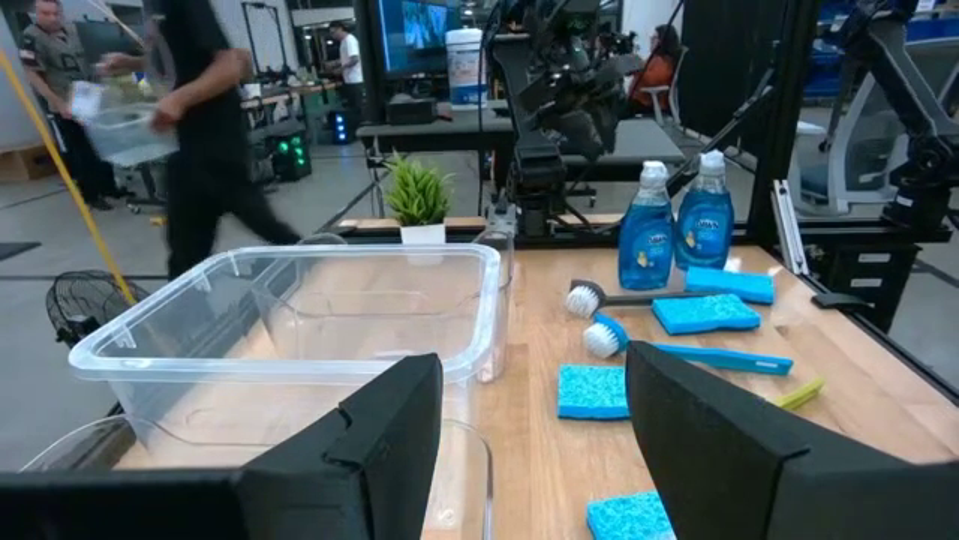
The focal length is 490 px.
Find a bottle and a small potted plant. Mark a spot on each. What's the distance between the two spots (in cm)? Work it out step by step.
Bottle: pixel (645, 233), depth ≈ 59.7 cm
Small potted plant: pixel (417, 197), depth ≈ 71.2 cm
Difference across the image ≈ 30.2 cm
Depth difference = 71.2 − 59.7 = 11.5 cm
Distance = √(difference across the image² + depth difference²) = √(30.2² + 11.5²) = 32.3 cm
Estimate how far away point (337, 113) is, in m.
5.235
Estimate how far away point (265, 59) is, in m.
4.410
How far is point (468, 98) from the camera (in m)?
1.403
